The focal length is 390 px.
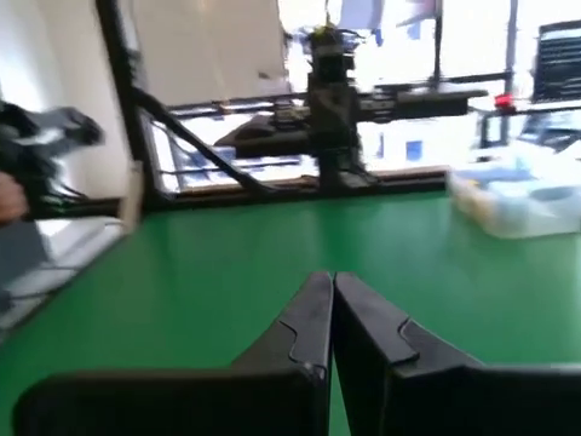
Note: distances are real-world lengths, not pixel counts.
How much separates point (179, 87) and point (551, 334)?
3414mm

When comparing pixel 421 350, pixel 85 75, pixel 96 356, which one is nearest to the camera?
pixel 421 350

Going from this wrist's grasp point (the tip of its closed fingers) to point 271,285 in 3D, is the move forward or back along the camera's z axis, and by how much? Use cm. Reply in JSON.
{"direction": "forward", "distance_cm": 37.1}

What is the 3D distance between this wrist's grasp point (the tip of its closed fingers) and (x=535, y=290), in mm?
399

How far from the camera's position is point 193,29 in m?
3.16

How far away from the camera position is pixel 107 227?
28.27 inches

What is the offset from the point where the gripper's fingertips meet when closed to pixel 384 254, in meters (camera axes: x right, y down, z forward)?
(0.112, 0.031, 0.412)

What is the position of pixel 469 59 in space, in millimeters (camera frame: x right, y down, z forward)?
(1499, -1326, 3248)

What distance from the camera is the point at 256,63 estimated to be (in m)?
3.26

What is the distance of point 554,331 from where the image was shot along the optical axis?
35.2cm

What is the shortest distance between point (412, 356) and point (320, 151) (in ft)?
2.30

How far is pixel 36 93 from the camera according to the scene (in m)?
2.87

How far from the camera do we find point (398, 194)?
749 mm

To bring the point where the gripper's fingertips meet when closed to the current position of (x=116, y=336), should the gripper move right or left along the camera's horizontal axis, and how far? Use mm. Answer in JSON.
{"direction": "left", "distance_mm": 195}

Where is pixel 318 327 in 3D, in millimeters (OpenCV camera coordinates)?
(5, 20, 71)

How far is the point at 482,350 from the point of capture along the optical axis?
339 millimetres

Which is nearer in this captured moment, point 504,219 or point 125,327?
point 125,327

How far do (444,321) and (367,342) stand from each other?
1.155 ft

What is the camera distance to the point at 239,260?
0.55 metres

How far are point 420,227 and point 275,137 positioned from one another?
0.63 metres

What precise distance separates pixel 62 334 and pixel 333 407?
305 mm

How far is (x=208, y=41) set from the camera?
3.20 m

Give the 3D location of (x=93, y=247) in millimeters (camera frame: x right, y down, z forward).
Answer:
(-315, 48, 633)

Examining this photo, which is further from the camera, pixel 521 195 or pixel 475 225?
pixel 475 225

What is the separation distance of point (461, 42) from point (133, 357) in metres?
3.58

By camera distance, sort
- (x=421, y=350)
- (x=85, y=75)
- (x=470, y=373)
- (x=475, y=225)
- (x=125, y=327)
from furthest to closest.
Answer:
(x=85, y=75) > (x=475, y=225) > (x=125, y=327) > (x=421, y=350) > (x=470, y=373)

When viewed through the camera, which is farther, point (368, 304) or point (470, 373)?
point (368, 304)
